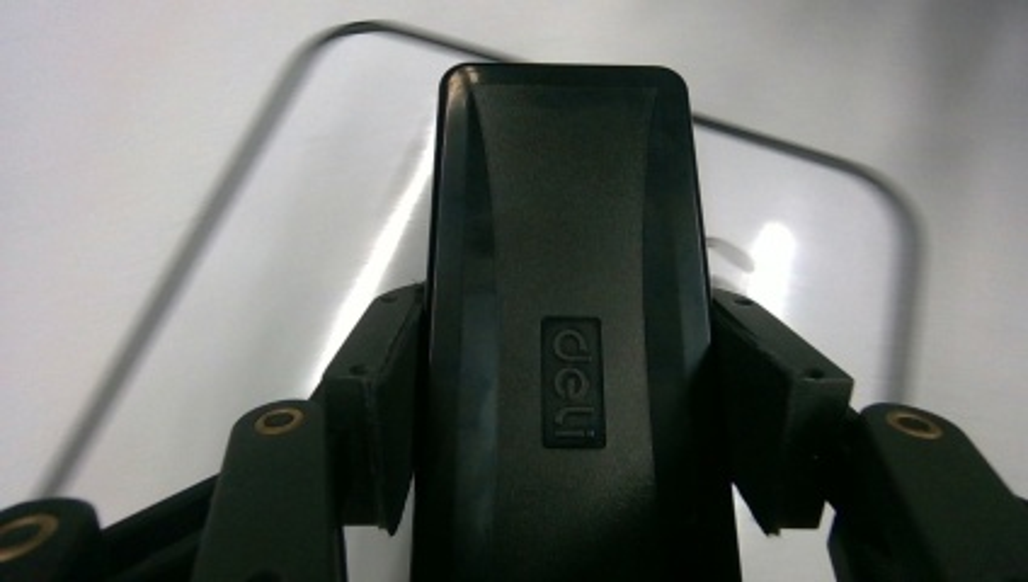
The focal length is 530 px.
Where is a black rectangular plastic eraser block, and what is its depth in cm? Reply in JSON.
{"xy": [573, 474], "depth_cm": 7.1}
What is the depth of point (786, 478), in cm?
6.4
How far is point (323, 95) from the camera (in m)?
0.137
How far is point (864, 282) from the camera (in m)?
0.121
